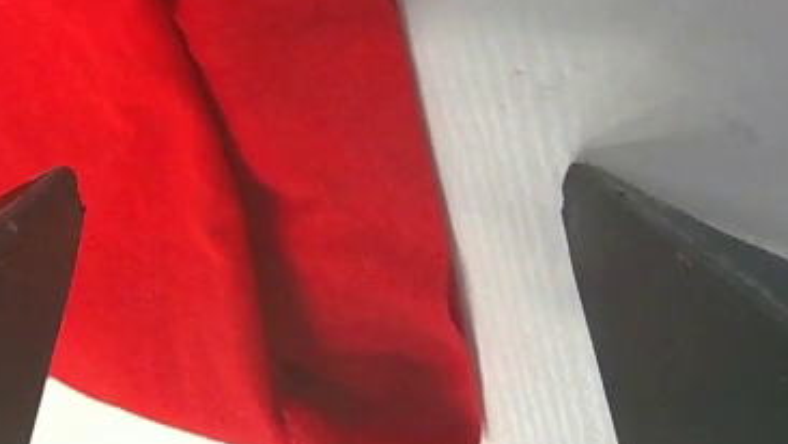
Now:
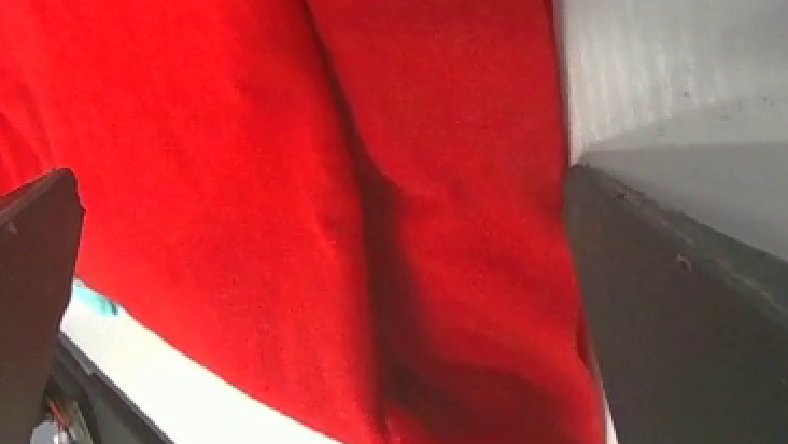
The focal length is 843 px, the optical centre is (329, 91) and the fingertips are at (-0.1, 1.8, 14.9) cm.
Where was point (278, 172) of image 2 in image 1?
[162, 190]
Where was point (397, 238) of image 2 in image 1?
[279, 239]
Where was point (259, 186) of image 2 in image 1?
[144, 206]
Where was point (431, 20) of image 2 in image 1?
[294, 29]
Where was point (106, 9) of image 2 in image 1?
out of view
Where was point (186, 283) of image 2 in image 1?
[74, 313]
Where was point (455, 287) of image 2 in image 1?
[337, 279]
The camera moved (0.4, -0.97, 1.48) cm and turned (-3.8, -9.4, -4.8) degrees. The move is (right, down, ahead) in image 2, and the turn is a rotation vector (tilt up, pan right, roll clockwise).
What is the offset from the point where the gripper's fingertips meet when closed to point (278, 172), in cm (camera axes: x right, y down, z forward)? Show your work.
In image 1: (162, 190)
Lens distortion: small
With the camera's turn undone = (162, 190) rotated by (3.8, 9.4, 4.8) degrees = (298, 124)
Shift in y = 124 − 172 = -48 px
Pixels from centre = 124 − 91 = 33 px
Depth = (focal length × move down − pixels from centre × move ahead) / shift = (843 × (-0.97) − 33 × 1.48) / (-48) = (-817.71 − 48.84) / (-48) = -866.55 / (-48) = 18.1 cm
Right of the camera = (x − centre x) × depth / focal length = (278 − 329) × 18.1 / 843 = -1.1 cm
Down from the camera = (y − centre y) × depth / focal length = (172 − 91) × 18.1 / 843 = 1.7 cm
Offset = (right, down, depth) − fingertips = (-1.1, 1.7, 18.1) − (-0.1, 1.8, 14.9) = (-1.0, -0.1, 3.2) cm
Between the fingers? no
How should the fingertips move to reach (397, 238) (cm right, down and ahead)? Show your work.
In image 1: (279, 239)
Lens distortion: small
With the camera's turn undone = (279, 239) rotated by (3.8, 9.4, 4.8) degrees = (408, 183)
Shift in y = 183 − 238 = -55 px
Pixels from centre = 183 − 91 = 92 px
Depth = (focal length × move down − pixels from centre × move ahead) / shift = (843 × (-0.97) − 92 × 1.48) / (-55) = (-817.71 − 136.16) / (-55) = -953.87 / (-55) = 17.3 cm
Right of the camera = (x − centre x) × depth / focal length = (397 − 329) × 17.3 / 843 = 1.4 cm
Down from the camera = (y − centre y) × depth / focal length = (238 − 91) × 17.3 / 843 = 3.0 cm
Offset = (right, down, depth) − fingertips = (1.4, 3.0, 17.3) − (-0.1, 1.8, 14.9) = (1.5, 1.2, 2.4) cm
Between the fingers? no
